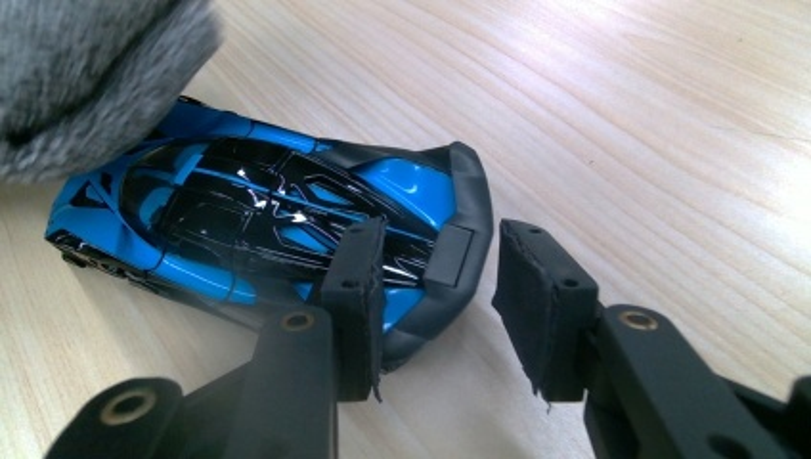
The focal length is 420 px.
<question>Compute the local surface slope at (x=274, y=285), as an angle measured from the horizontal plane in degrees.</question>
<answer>26 degrees</answer>
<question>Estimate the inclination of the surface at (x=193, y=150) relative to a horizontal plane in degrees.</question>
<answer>10 degrees</answer>
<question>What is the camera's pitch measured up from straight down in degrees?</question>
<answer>30 degrees</answer>
